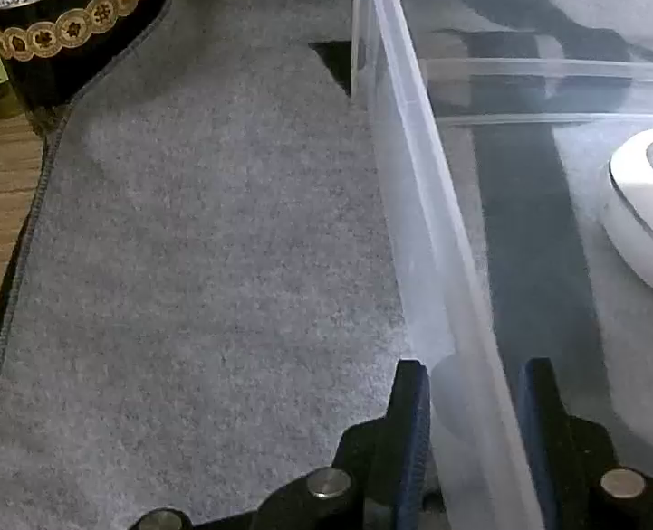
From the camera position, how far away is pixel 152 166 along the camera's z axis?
0.625ft

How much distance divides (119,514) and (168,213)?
9.6cm

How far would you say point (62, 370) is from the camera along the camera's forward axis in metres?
0.16

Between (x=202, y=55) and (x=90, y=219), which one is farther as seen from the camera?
(x=202, y=55)

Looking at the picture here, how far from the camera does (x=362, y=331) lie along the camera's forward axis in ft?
0.52

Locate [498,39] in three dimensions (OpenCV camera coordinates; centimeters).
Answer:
(5.8, -8.1, 17.8)

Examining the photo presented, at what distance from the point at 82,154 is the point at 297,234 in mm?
85

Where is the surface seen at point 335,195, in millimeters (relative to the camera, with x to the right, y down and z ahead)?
(3, -23, 182)

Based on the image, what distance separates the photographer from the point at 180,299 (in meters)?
0.17

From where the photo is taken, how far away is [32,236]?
17.7 cm

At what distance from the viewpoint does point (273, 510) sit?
76 millimetres

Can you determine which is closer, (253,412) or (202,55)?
(253,412)

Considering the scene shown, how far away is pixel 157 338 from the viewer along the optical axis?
160 mm

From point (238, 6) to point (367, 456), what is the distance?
0.20 metres

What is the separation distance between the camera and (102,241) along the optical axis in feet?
0.58

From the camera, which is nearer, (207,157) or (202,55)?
(207,157)

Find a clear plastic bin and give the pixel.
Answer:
[439,161]

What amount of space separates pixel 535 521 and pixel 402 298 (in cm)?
9.6
